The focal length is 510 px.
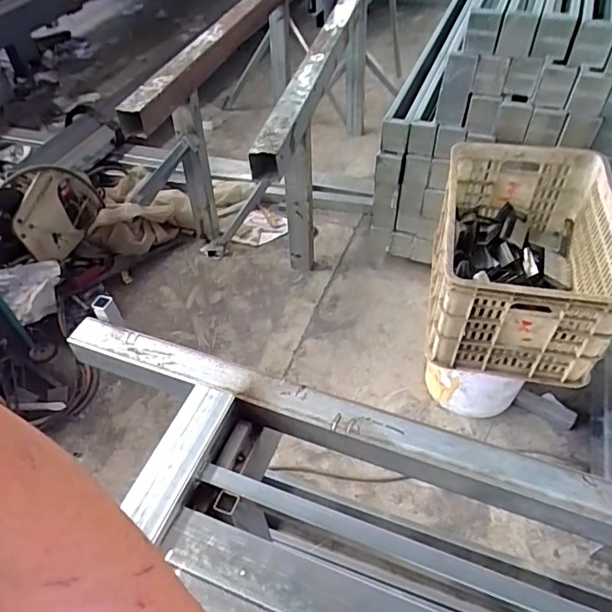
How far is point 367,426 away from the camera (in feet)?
1.77

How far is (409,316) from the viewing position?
1.80m

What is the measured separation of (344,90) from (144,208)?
1.23 m

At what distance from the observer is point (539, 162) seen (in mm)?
1328

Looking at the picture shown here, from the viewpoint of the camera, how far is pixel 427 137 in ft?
5.19

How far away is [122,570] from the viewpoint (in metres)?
0.24

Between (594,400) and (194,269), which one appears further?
(194,269)

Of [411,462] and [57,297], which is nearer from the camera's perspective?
[411,462]

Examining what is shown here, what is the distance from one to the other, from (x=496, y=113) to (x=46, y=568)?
5.130ft

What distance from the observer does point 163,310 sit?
182.6 centimetres

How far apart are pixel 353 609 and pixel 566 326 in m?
0.79

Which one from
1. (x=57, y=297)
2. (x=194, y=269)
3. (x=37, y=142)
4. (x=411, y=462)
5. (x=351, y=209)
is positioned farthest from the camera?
(x=37, y=142)

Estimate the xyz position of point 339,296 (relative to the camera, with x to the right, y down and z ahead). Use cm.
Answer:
(12.1, -3.2, 188.0)

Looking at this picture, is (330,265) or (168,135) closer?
(330,265)

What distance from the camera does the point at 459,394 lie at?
1446 mm

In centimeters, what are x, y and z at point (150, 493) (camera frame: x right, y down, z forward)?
(-15.3, 18.5, 48.1)

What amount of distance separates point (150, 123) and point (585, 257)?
121.3 cm

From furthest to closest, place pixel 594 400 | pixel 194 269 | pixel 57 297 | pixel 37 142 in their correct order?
pixel 37 142 > pixel 194 269 > pixel 57 297 > pixel 594 400

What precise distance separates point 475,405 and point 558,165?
2.197 ft

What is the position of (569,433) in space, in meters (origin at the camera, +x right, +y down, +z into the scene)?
(0.747, 0.363, 1.457)

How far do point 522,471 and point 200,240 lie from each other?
5.711ft

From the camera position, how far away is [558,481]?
0.49 m

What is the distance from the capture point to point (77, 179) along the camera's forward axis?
6.477ft
